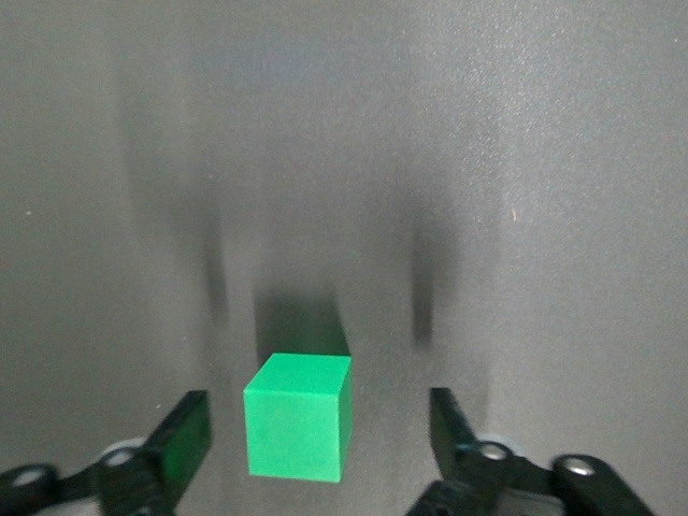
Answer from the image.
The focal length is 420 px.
the surface at (360, 154) camera distance: 15.9 centimetres.
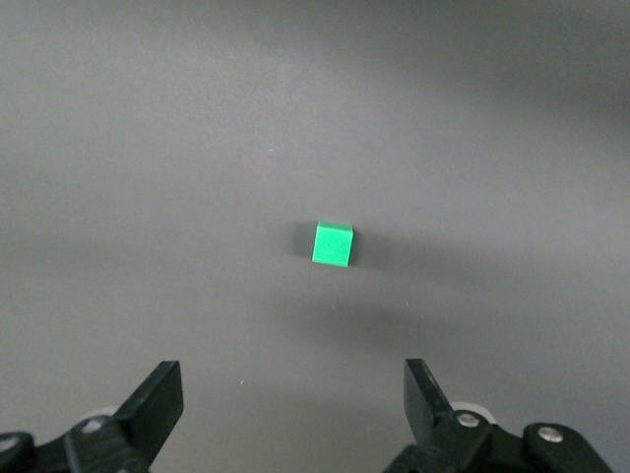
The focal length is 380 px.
the surface at (77, 188) camera distance: 40.3 centimetres.
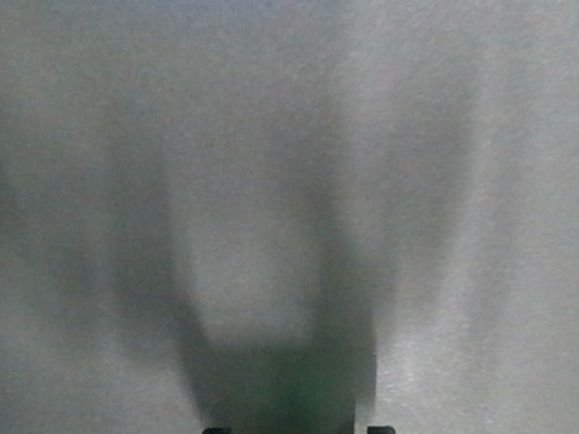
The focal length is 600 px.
the surface at (149, 372) camera distance: 16.9 centimetres.
